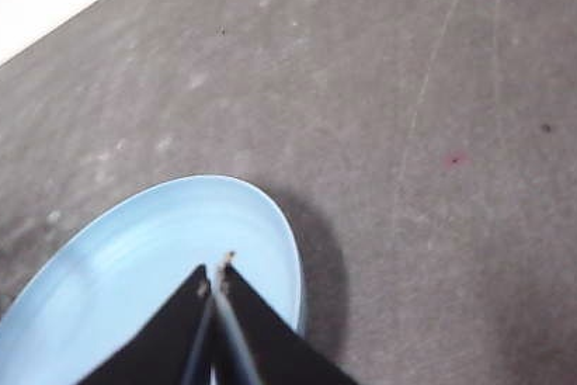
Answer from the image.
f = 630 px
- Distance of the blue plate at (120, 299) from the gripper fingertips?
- 225mm.
